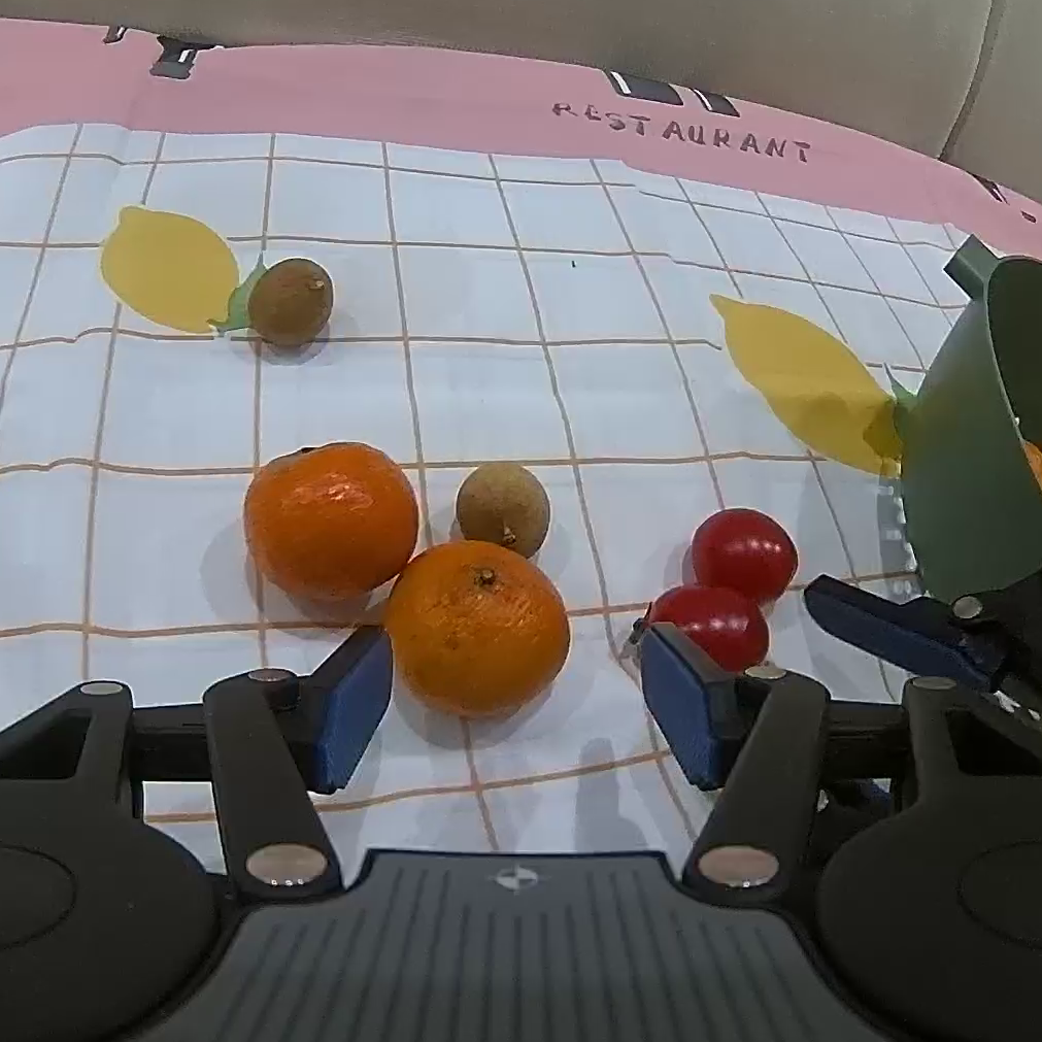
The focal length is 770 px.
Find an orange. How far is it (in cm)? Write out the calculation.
Pixel: (473, 618)
Edges: (454, 542), (500, 714)
Span in the image = √((500 − 454)² + (714 − 542)²) = 178 px
Actual span ≈ 4.2 cm
Distance = focal length × actual span ÷ span in the image = 770 × 4.2 ÷ 178 = 18.2 cm
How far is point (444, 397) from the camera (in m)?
0.24
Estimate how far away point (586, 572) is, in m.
0.22
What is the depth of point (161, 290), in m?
0.23
